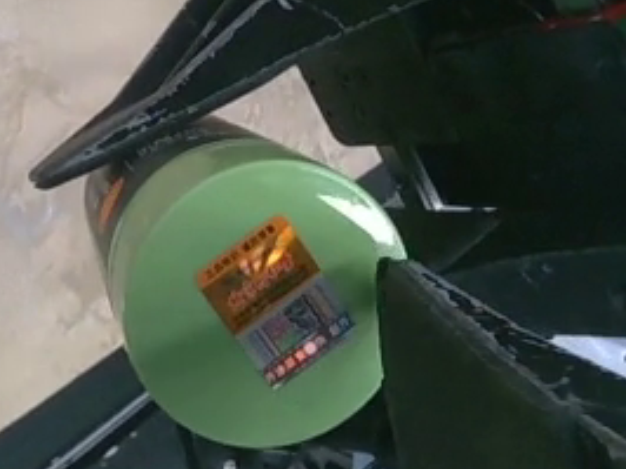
Along the viewing direction, how far away is point (436, 81) (cm)? Roughly is fine. Write numbers in words.
Twenty-one centimetres.
Which is more close to camera, point (333, 208) or point (457, 203)?
Point (333, 208).
distance from point (436, 81) to point (457, 203) (cm)? Roughly is fine. Write numbers in words.
Four centimetres.
Work out how far point (511, 177) is from the camera's viewpoint. I need it in cm. Roughly is fine. Write numbers in words.
Twenty-one centimetres.
How distant is point (509, 241) from point (215, 10) (cm)? Roughly is fine. Write numbers in words.
Eight centimetres.
Tell me how far into the scene point (300, 8) sits, measured from the camera. I need it in cm. Roughly is fine. Write numbers in words.
Eighteen centimetres.
Not the pixel distance, the real one: how far is point (333, 208) from point (300, 8) (cm)? Roughly is fine. Write numbers in words.
Five centimetres.
